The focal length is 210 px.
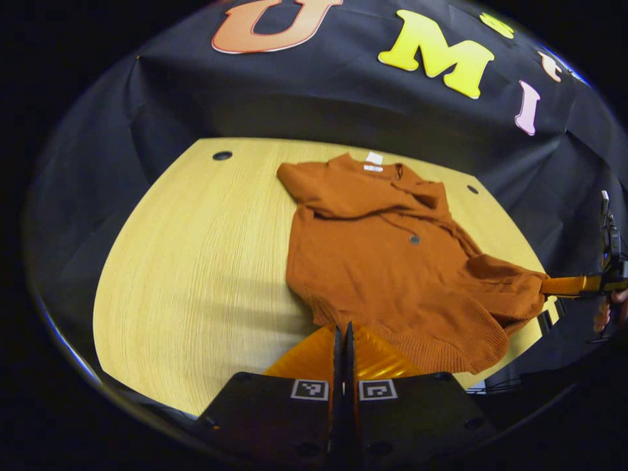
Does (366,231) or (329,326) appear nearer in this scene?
(329,326)

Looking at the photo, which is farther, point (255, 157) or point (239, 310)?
point (255, 157)

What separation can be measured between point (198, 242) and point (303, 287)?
0.623 ft

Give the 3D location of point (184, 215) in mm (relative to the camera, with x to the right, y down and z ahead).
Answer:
(-245, -43, 339)

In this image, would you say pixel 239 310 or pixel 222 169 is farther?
pixel 222 169

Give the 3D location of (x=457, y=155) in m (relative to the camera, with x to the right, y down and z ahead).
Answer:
(0.492, -0.334, 0.563)

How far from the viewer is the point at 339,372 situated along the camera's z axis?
8.1 cm

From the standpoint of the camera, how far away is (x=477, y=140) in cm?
48.4

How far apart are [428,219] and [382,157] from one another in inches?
12.22

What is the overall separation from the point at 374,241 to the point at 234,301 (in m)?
0.240

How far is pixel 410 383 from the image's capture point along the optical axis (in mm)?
58

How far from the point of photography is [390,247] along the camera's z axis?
33.0cm

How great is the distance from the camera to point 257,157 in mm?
500

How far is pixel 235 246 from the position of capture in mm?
308

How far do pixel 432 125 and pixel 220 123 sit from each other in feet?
2.075

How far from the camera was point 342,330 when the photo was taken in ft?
0.412

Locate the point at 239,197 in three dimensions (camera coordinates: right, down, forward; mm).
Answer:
(-147, -84, 387)

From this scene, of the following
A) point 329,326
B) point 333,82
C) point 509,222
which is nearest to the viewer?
point 329,326

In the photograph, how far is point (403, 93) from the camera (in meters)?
0.403

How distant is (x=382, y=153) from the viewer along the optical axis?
600 millimetres

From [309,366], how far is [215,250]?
0.857ft

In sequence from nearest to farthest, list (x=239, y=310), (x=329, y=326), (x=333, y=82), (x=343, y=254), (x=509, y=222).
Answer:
(x=329, y=326) → (x=239, y=310) → (x=343, y=254) → (x=333, y=82) → (x=509, y=222)

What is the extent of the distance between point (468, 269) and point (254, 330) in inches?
14.80
